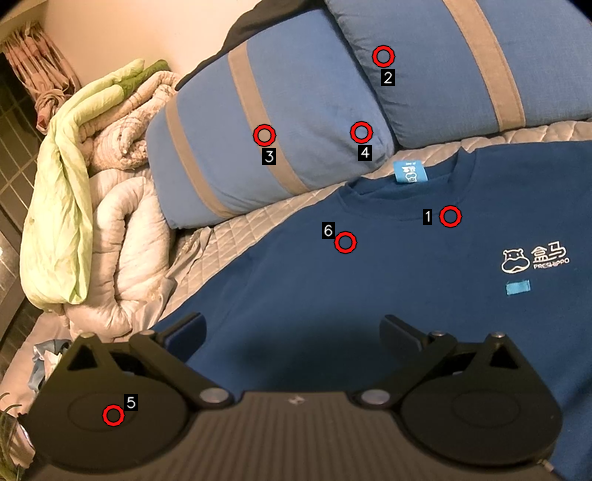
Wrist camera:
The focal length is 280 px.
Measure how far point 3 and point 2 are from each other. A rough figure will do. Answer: 23 cm
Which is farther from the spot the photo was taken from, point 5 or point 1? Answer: Point 1
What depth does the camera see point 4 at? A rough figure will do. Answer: 35 cm
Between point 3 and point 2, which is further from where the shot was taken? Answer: Point 3
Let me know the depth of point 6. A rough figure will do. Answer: 29 cm
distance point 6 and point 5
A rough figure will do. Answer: 26 cm
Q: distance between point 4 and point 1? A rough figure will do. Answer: 19 cm
